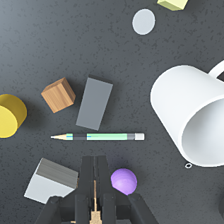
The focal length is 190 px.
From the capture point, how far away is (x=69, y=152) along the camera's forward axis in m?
0.30

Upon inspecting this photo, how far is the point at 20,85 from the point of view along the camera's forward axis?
25.3 cm

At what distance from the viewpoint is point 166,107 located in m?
0.21

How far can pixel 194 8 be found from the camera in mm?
234

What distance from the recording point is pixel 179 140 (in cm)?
17.6

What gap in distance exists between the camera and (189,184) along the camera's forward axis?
0.34 m

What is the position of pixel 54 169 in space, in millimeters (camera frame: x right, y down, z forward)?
(-92, 93, 292)

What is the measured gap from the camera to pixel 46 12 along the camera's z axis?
224mm

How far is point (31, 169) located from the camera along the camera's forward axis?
12.21 inches

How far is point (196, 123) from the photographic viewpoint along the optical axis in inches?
10.11
